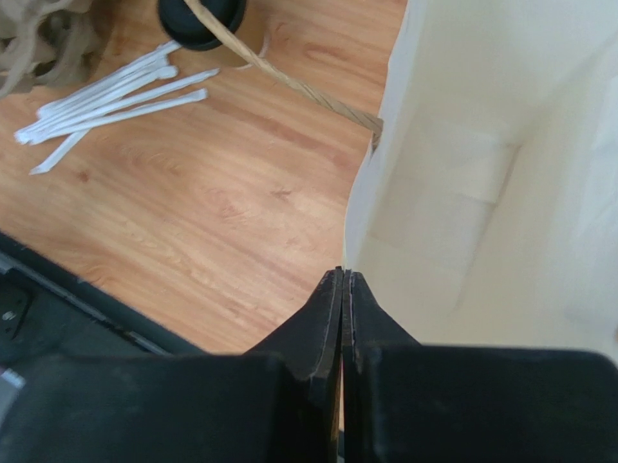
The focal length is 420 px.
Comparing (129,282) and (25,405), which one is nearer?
(25,405)

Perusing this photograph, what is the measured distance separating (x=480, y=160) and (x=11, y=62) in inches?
20.44

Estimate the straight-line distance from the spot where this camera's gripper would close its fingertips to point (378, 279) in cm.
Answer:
27.9

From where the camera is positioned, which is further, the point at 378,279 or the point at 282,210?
the point at 282,210

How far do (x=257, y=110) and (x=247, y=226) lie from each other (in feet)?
0.434

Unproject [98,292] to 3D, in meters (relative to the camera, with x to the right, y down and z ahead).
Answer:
(-0.263, 0.077, 0.542)

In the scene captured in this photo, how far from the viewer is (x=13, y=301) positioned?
56.1 centimetres

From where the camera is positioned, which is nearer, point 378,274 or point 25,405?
point 25,405

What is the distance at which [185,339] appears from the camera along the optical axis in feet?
1.655

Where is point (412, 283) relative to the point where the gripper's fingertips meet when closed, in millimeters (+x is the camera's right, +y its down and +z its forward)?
(93, 35, 261)

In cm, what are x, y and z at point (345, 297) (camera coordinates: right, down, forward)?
(1.0, 1.8, 11.2)

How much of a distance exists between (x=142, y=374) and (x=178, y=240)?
0.490 m

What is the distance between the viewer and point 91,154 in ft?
1.762

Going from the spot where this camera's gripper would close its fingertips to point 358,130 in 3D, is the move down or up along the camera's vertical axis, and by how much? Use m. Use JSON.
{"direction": "up", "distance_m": 0.126}

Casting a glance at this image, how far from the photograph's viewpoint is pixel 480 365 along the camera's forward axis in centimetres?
3.2

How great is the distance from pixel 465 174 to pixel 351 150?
0.399 ft

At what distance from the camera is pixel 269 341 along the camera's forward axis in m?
0.083

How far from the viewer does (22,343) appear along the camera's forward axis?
560mm

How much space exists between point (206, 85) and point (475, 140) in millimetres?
309

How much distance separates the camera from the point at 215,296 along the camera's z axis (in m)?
0.491

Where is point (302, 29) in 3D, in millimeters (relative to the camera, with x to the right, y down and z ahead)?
(-7, -224, 459)

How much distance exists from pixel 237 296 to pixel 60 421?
45.9cm

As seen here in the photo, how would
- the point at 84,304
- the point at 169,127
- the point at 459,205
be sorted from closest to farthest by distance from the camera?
the point at 459,205, the point at 169,127, the point at 84,304

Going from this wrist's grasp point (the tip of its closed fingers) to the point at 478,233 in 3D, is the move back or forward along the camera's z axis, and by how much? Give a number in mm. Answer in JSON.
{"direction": "forward", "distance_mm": 241}

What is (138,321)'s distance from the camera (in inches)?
20.64

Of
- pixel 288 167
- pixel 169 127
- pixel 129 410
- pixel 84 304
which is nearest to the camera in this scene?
pixel 129 410

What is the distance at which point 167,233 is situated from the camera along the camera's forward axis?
50.8 centimetres
